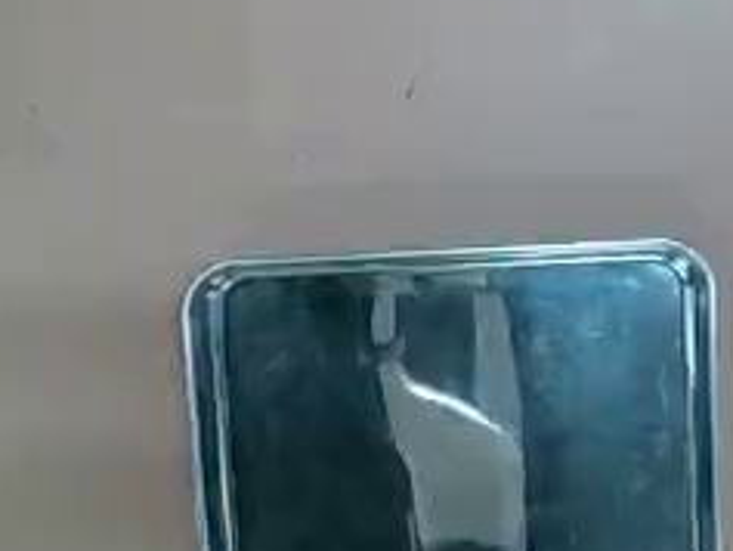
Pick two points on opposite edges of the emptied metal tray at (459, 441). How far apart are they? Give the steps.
Physical span ≈ 26.3 cm
Opposite edges: (199, 458), (712, 434)
Span in pixels = √((712 - 199)² + (458 - 434)²) = 514 px
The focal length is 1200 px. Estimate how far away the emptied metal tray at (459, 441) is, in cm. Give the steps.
Distance = focal length · physical span / span in pixels = 1200 · 26.3 / 514 = 61.4 cm
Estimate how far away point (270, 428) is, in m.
0.610
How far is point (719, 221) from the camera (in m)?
0.613
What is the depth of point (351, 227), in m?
0.611
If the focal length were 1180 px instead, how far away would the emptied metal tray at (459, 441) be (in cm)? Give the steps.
Distance = focal length · physical span / span in pixels = 1180 · 26.3 / 514 = 60.4 cm
